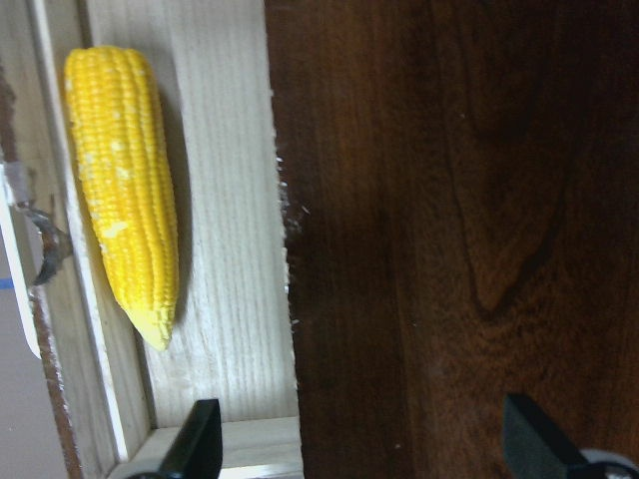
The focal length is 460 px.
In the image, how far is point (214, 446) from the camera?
0.451 feet

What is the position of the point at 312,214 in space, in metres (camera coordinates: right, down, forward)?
(-0.005, -0.013, 0.223)

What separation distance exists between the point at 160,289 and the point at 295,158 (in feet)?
0.428

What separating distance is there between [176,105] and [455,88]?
180 mm

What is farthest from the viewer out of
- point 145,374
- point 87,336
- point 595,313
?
point 145,374

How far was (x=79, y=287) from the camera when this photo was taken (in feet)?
0.921

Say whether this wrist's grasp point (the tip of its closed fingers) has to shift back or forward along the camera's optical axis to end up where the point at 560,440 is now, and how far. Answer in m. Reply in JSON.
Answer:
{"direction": "back", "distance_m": 0.045}

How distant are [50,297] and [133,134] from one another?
102 mm

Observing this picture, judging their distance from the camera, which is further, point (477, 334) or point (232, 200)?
point (232, 200)

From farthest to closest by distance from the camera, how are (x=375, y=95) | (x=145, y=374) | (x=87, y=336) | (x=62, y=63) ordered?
(x=145, y=374), (x=87, y=336), (x=62, y=63), (x=375, y=95)

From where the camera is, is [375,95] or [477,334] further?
[477,334]

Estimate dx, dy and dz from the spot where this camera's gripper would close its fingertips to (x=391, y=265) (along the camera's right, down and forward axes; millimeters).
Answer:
(22, -45, 69)

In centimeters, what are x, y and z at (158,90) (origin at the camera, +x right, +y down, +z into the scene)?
(-10.6, -9.8, 29.9)

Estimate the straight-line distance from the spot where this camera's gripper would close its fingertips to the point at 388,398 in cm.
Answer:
8.8

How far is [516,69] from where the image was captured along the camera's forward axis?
0.214 meters

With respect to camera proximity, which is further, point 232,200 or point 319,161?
point 232,200

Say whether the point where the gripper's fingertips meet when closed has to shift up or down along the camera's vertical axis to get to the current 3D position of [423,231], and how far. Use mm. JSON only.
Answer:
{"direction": "up", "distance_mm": 63}

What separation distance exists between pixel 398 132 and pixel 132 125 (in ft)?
0.491

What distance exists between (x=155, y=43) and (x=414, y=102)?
0.180 m

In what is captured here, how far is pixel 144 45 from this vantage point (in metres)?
0.295

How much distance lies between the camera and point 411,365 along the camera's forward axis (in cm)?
23.9

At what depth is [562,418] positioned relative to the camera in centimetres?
24.8

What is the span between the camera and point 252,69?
299 millimetres

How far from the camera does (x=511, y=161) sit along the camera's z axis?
221 millimetres

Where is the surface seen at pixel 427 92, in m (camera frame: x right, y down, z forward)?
(0.049, -0.069, 0.215)

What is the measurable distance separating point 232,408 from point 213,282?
0.097 meters

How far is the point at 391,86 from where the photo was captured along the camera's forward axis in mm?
215
